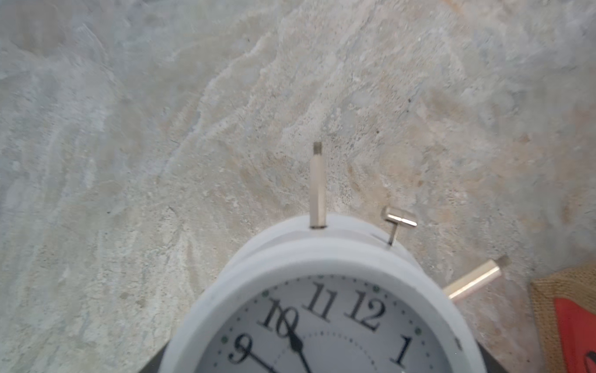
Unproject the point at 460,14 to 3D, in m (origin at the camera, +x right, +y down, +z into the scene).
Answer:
(0.136, -0.134, 0.225)

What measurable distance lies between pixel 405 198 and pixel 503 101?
110 mm

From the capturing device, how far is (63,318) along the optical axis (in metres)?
0.234

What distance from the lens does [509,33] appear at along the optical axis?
0.723 ft

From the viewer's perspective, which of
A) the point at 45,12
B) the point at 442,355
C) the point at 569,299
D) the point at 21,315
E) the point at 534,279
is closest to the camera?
the point at 442,355

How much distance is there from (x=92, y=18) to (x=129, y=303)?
0.692 ft

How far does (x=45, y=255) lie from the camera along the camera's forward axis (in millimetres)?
239

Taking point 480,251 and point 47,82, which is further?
point 47,82

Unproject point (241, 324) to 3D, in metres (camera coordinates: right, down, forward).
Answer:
(-0.013, 0.030, 0.073)

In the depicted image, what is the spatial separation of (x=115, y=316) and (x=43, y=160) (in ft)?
0.402

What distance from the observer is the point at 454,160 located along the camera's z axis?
0.216 meters

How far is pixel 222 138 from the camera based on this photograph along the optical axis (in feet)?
0.768

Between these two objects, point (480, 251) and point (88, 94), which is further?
point (88, 94)

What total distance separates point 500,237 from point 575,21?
18.4cm

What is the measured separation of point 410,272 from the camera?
0.225 feet

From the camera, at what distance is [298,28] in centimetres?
23.7

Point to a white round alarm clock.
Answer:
[327,339]

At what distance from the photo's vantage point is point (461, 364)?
6.5 centimetres
